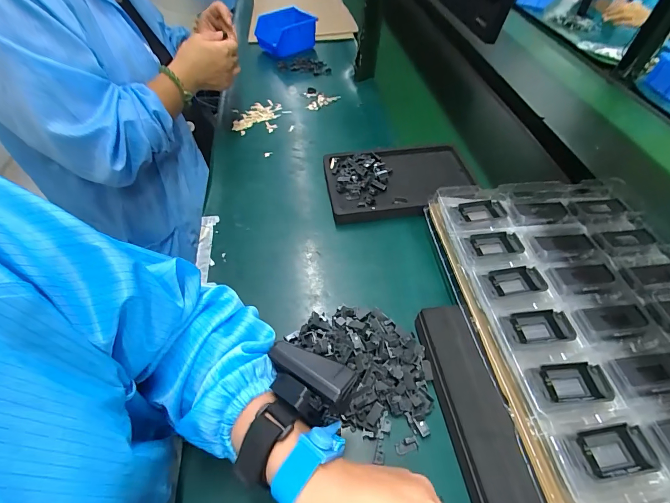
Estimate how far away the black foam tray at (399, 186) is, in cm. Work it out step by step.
Endpoints: (327, 190), (469, 172)
Physical size ≈ 23.9 cm
Apparent size = √((469 − 327)² + (190 − 172)²) = 143 px
Focal length ≈ 350 px
Distance from the camera = focal length × physical size ÷ apparent size = 350 × 23.9 ÷ 143 = 58.5 cm
